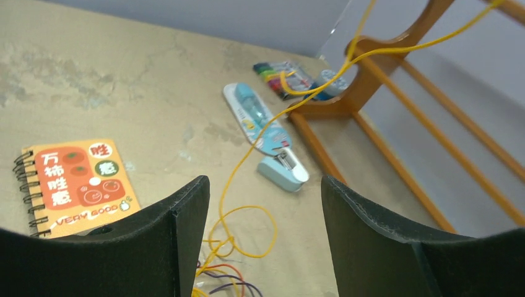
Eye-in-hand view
[INFO] sensor-to-orange spiral notebook located at [77, 189] distance: 25.4 centimetres
[INFO] width of the blue stapler located at [281, 168]: 5.8 centimetres
[INFO] the blue stapler located at [281, 168] observed depth: 36.7 centimetres
